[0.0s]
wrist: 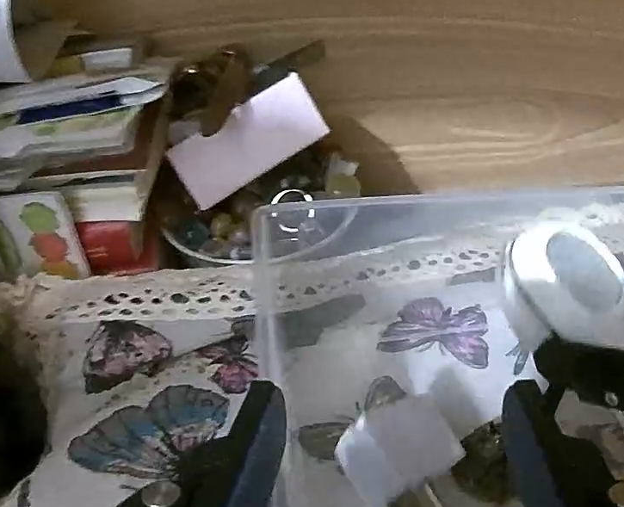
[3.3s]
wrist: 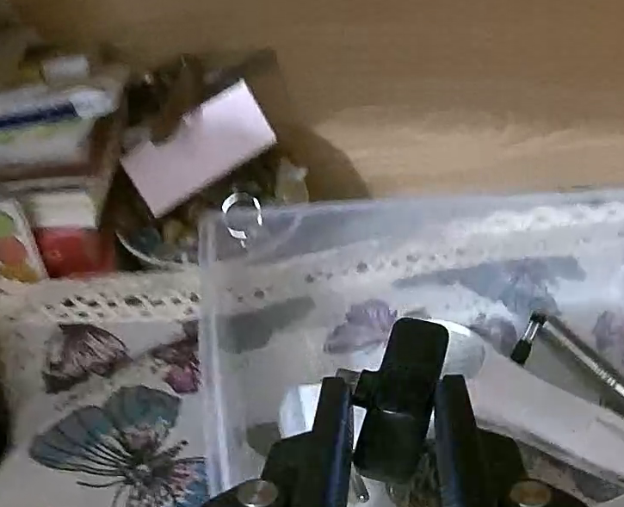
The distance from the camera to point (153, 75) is 292 millimetres.
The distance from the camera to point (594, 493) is 191 millimetres.
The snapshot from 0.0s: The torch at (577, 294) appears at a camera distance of 168 millimetres.
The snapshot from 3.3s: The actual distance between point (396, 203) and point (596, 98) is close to 240 millimetres.
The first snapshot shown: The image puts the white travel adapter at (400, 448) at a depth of 173 millimetres.
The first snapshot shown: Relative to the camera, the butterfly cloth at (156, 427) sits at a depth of 212 millimetres.
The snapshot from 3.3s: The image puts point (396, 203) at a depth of 237 millimetres.
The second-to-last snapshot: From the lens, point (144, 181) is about 221 millimetres away.
